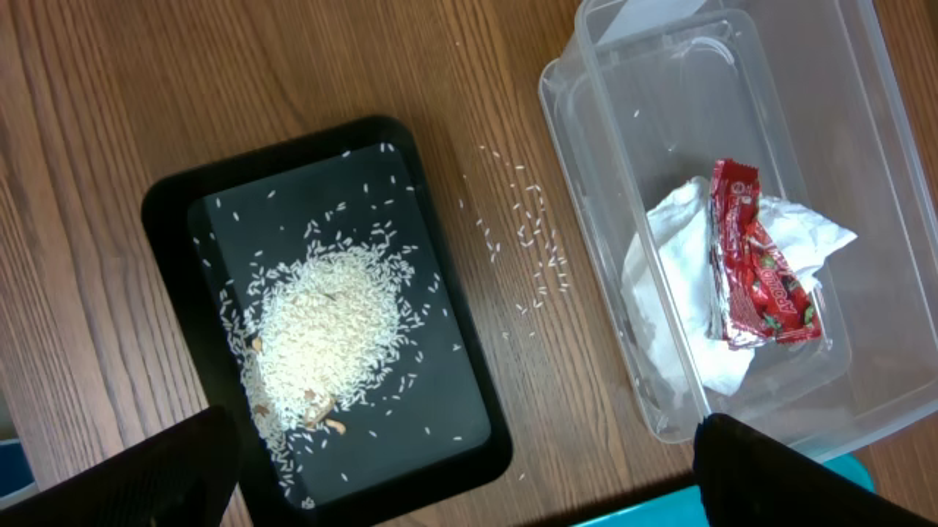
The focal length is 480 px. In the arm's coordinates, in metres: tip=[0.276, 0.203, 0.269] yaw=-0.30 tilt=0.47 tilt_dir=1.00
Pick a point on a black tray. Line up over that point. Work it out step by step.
Black tray: at (408, 467)
Going straight down, the gripper lands at: (421, 306)
Gap right in the image ≈ -0.008 m
Gap up in the image ≈ -0.126 m
Image right, in the arm's axes = (cos(yaw), sin(yaw)) = (cos(-0.30), sin(-0.30)) = (0.955, -0.296)
Image up, in the arm's axes = (-sin(yaw), cos(yaw)) = (0.296, 0.955)
Move = gap right * image right + gap up * image up = -0.008 * (0.955, -0.296) + (-0.126) * (0.296, 0.955) = (-0.045, -0.118) m
Target = tip + move = (0.276, 0.203) + (-0.045, -0.118) = (0.231, 0.085) m
Distance to move = sqrt((-0.045)^2 + (-0.118)^2) = 0.126 m
Lined up already (within 0.02 m)? 0.126 >= 0.02, so no
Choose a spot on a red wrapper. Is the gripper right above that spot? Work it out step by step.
Red wrapper: at (764, 309)
Going straight down, the gripper lands at: (421, 306)
Gap right in the image ≈ 0.237 m
Gap up in the image ≈ 0.004 m
Image right, in the arm's axes = (cos(yaw), sin(yaw)) = (cos(-0.30), sin(-0.30)) = (0.955, -0.296)
Image up, in the arm's axes = (-sin(yaw), cos(yaw)) = (0.296, 0.955)
Move = gap right * image right + gap up * image up = 0.237 * (0.955, -0.296) + 0.004 * (0.296, 0.955) = (0.228, -0.066) m
Target = tip + move = (0.276, 0.203) + (0.228, -0.066) = (0.504, 0.137) m
Distance to move = sqrt(0.228^2 + (-0.066)^2) = 0.237 m
Lined up (within 0.02 m)? 0.237 >= 0.02, so no
